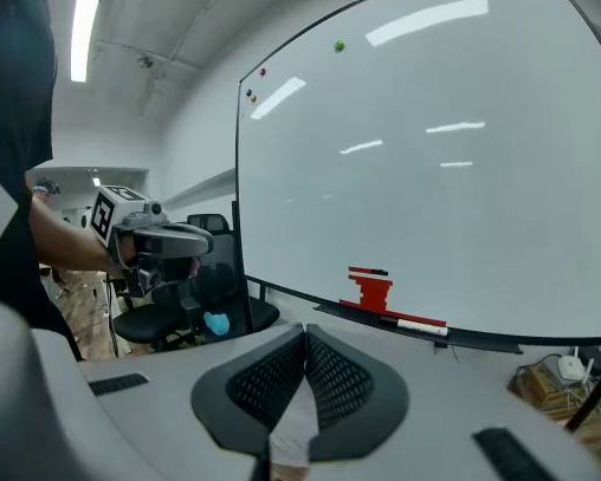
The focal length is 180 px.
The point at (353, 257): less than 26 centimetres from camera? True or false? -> false
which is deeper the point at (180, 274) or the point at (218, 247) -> The point at (218, 247) is farther.
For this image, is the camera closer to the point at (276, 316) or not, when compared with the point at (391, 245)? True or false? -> false
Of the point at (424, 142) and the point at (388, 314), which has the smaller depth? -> That would be the point at (424, 142).
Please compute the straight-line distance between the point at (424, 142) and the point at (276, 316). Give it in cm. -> Around 130.6 centimetres.
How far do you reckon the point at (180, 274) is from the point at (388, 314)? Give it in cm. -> Around 42.6 centimetres.
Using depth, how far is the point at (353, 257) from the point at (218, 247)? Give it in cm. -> I'd say 131.6 centimetres.
